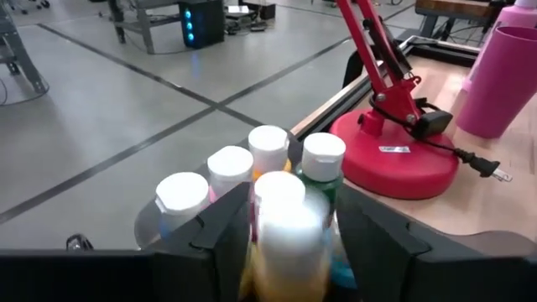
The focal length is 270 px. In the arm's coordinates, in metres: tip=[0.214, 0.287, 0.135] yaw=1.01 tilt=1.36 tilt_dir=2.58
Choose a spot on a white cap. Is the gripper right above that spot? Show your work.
White cap: at (323, 152)
Spot straight below the gripper: (294, 241)
Gap right in the image ~ 0.022 m
Gap up in the image ~ 0.062 m
Image right, in the arm's axes = (cos(yaw), sin(yaw)) = (cos(1.01), sin(1.01)) = (0.532, 0.847)
Image up, in the arm's axes = (-sin(yaw), cos(yaw)) = (-0.847, 0.532)
Move = gap right * image right + gap up * image up = 0.022 * (0.532, 0.847) + 0.062 * (-0.847, 0.532) = (-0.041, 0.052) m
New position = tip + move = (0.214, 0.287) + (-0.041, 0.052) = (0.173, 0.339) m
Length of the move = sqrt((-0.041)**2 + 0.052**2) = 0.066 m
Lined up (within 0.02 m)? 0.066 >= 0.02, so no
